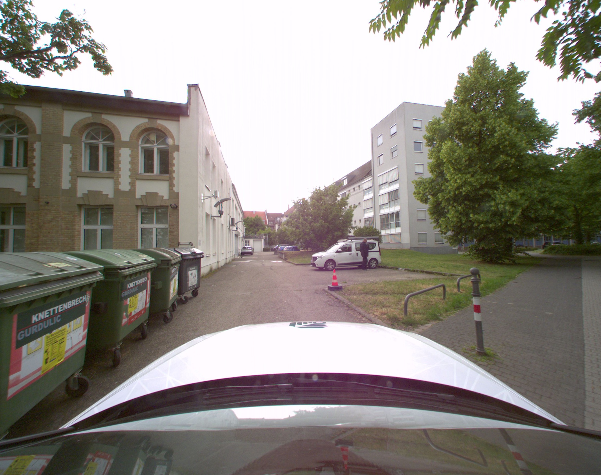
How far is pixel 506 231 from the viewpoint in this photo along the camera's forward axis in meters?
12.4

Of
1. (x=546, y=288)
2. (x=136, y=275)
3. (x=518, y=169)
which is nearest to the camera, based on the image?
(x=136, y=275)

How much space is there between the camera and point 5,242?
9.45m

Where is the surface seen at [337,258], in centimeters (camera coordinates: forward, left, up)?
(1303, -189, -130)

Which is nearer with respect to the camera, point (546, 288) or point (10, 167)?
point (546, 288)

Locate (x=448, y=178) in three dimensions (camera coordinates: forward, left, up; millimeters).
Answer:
(14053, -8962, 3587)

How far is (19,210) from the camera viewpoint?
30.6 ft

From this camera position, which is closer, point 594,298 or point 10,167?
point 594,298

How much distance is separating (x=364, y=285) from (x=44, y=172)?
13047 millimetres

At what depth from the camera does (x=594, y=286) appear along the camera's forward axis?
22.1 ft

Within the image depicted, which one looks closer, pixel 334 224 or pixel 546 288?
pixel 546 288

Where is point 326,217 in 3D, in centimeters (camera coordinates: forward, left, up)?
(2389, -234, 193)

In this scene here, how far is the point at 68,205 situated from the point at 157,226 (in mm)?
3249

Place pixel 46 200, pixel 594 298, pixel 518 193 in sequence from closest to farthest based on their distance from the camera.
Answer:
pixel 594 298 < pixel 46 200 < pixel 518 193

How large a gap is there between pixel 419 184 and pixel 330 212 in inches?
368

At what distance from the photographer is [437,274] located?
387 inches

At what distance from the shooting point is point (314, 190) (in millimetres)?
26349

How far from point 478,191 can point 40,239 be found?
848 inches

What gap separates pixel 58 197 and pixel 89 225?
144 centimetres

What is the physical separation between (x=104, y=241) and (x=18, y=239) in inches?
112

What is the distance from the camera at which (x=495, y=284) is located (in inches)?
280

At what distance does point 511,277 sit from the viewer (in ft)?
29.0

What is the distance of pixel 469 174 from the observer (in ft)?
43.1
